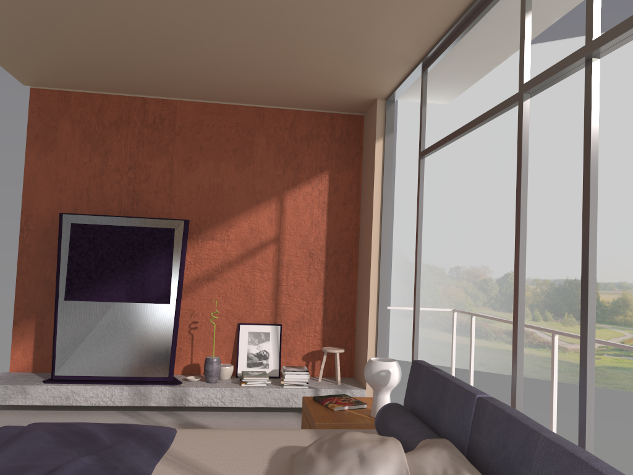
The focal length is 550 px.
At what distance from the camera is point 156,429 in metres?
2.76

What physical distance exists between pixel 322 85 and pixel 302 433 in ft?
11.1

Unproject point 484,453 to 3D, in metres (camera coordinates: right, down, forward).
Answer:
(0.63, 0.81, 2.05)

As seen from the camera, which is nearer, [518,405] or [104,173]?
[518,405]

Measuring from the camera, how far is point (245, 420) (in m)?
5.06

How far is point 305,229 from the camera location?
5924mm

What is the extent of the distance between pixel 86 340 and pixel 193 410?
1.21 meters

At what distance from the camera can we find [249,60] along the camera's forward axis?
15.2 feet

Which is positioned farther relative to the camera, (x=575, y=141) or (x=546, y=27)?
(x=575, y=141)

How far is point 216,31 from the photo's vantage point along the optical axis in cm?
408

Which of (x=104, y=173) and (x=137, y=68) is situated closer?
(x=137, y=68)

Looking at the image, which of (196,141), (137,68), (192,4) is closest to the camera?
(192,4)

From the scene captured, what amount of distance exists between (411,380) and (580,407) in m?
0.92

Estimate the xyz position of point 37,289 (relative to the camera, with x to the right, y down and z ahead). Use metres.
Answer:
(-2.81, 0.52, 5.52)

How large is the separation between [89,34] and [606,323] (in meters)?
19.7

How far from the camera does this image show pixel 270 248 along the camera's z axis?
586 cm

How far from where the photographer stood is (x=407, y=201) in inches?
922

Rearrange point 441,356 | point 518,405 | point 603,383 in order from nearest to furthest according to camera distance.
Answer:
point 518,405
point 603,383
point 441,356

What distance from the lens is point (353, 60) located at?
452 cm

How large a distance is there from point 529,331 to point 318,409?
19.0 m

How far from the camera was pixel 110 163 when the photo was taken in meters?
5.67

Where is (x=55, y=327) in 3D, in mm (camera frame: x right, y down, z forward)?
(-2432, 837, 5104)

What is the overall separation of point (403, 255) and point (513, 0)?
20183 millimetres
